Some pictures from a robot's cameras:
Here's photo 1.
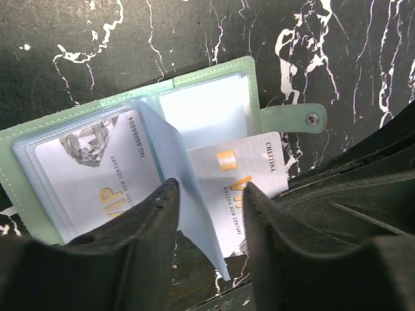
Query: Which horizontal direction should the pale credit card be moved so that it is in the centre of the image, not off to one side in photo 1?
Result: right
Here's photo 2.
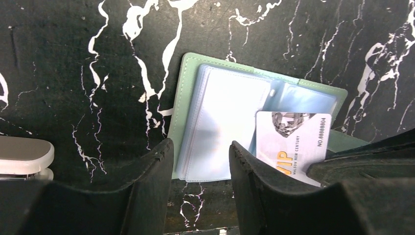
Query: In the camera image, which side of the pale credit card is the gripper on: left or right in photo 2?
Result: left
